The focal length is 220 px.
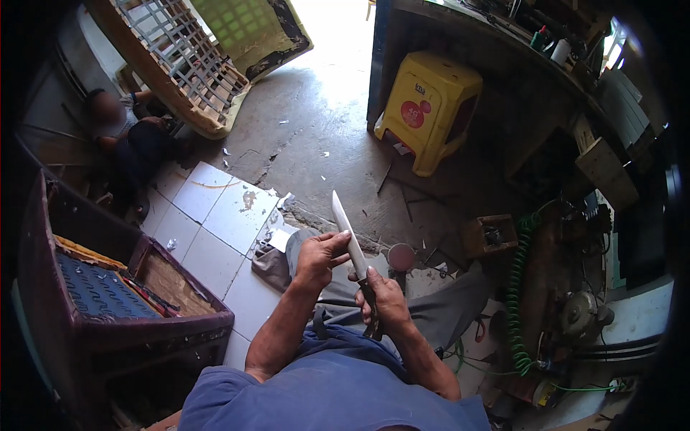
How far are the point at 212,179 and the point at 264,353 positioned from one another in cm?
93.0

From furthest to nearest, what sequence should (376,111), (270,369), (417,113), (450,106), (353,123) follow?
(353,123) → (376,111) → (417,113) → (450,106) → (270,369)

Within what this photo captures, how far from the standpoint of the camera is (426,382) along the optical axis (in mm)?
309

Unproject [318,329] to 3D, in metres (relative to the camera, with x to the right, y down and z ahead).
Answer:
(-0.055, 0.245, 0.454)

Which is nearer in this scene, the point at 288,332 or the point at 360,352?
the point at 288,332

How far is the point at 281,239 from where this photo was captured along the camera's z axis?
0.862 meters

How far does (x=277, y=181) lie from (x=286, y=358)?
0.781m

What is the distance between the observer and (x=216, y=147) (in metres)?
1.053

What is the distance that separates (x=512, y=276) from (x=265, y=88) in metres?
1.762

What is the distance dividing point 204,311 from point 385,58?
1247 mm

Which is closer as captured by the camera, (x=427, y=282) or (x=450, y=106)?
(x=450, y=106)

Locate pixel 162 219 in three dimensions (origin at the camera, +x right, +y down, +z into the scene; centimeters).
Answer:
(-95.4, -0.9, 88.0)

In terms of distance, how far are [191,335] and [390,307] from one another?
1.775 ft

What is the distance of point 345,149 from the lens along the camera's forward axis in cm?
102.6

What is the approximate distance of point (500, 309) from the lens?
749 millimetres

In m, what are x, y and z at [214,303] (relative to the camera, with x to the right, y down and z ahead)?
(-0.516, 0.336, 0.740)

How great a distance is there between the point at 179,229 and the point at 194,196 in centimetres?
18.4

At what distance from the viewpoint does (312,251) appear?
37.8 centimetres

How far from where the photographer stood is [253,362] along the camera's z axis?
32.6cm

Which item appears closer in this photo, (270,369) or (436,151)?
(270,369)

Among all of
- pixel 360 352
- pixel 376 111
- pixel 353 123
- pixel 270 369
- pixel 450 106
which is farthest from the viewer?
pixel 353 123

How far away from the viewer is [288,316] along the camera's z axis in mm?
352

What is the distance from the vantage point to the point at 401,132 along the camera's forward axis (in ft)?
2.895
